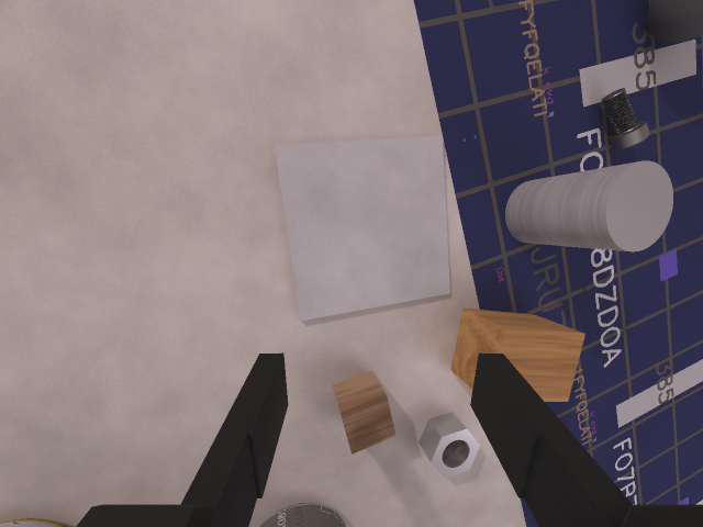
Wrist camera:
closer: the nut at pixel [456, 451] or the tile at pixel [365, 222]: The tile
range to the block at pixel [364, 411]: 15.0 centimeters
the bolt at pixel [623, 121]-the cylinder at pixel [594, 208] closer to camera: The cylinder
the spot at [13, 282] depth value: 12.8 centimeters
range the tile at pixel [365, 222] to the block at pixel [364, 411]: 10.5 centimeters
